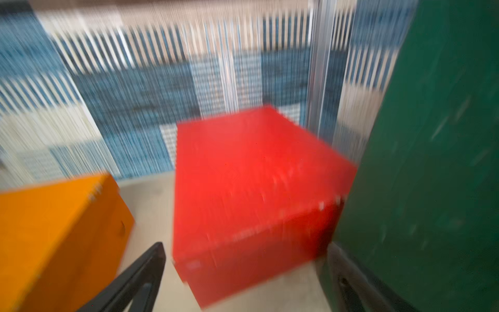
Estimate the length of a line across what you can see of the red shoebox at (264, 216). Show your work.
Real size ~ 34.4 cm
Opposite edges: (244, 111), (276, 274)
Size in the image = sqrt((276 - 244)**2 + (274 - 111)**2) = 166 px
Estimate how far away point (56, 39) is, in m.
0.350
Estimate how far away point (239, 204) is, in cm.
21.6
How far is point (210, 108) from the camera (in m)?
0.472
